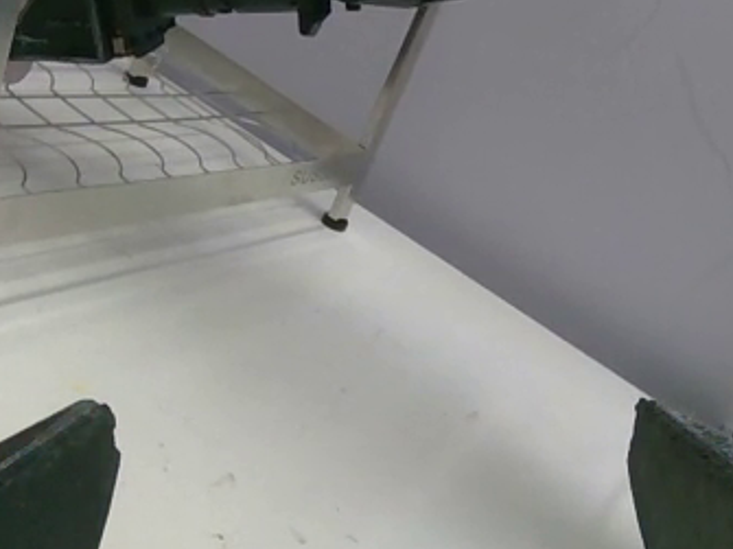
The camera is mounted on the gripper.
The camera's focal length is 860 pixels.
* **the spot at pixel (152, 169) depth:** 0.71 metres
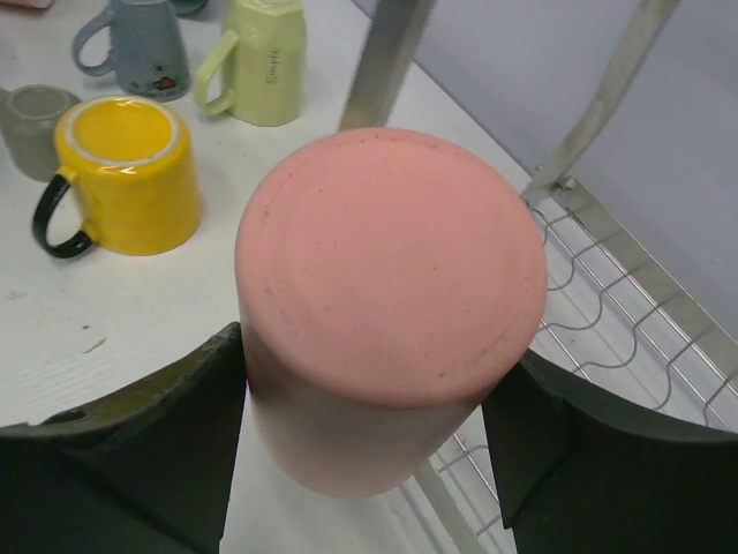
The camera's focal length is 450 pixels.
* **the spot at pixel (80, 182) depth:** 0.28 metres
